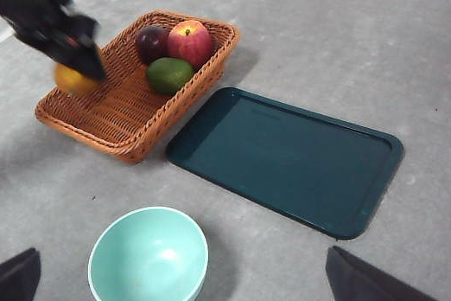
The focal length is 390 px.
How far should you strafe to line up with the dark teal tray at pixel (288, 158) (m)? Roughly is fine. Return JSON. Positive means left. -> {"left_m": -0.13}
How far should you strafe to line up with the mint-green bowl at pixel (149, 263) (m)? Roughly is fine. Return JSON. Use signs: + is left. -> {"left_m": 0.04}
How far ahead of the fingertips, along the gripper's axis, is the dark teal tray (m)? Roughly is fine. Return JSON. -> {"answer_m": 0.36}
To get the mint-green bowl straight ahead of the gripper, up or down in its camera view? Return JSON. -> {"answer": "down"}
What distance is the mint-green bowl from the camera at (m)? Roughly is fine. Return JSON. -> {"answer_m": 0.43}
